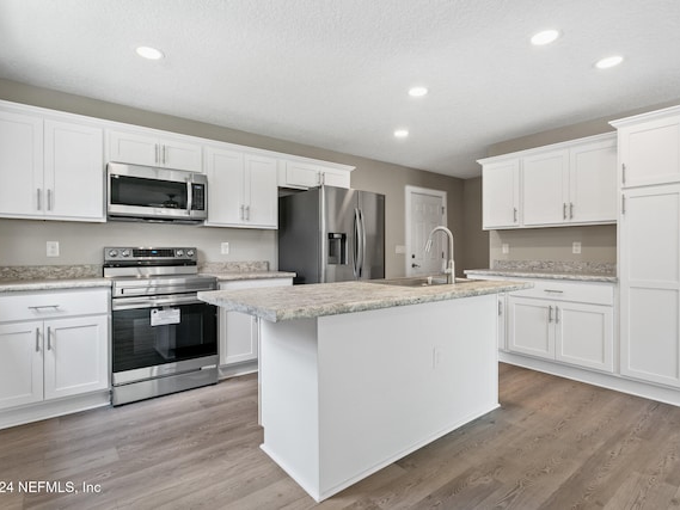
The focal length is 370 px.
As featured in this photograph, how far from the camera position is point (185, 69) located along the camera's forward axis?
2.63 meters

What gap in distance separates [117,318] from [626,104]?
4.51 meters

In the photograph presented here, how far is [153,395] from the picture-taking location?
2.87 meters

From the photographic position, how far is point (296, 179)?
4.01 meters

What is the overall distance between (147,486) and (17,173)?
2309 mm

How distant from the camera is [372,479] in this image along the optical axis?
1.79 m

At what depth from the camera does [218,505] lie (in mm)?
1627

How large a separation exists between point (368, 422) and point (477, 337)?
1.02 meters

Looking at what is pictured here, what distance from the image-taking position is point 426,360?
209cm

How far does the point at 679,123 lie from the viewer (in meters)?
2.56

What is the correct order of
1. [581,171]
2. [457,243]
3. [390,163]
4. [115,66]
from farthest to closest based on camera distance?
[457,243], [390,163], [581,171], [115,66]

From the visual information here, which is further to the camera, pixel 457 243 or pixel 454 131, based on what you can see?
pixel 457 243

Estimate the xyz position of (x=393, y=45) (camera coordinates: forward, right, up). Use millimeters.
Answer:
(2286, 340, 1312)

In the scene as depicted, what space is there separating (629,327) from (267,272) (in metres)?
3.25

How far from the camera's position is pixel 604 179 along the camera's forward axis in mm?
3199

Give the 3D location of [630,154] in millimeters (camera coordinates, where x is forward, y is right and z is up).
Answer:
(2800, 2285, 789)

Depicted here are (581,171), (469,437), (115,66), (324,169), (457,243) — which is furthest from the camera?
(457,243)

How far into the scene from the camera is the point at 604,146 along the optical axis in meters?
3.19

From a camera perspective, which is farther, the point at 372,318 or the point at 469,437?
the point at 469,437

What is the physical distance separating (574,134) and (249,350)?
385 cm

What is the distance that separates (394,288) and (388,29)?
1506 mm

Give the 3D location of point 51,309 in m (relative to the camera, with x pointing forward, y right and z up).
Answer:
(2.51, -1.91, -0.37)

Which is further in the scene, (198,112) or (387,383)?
(198,112)
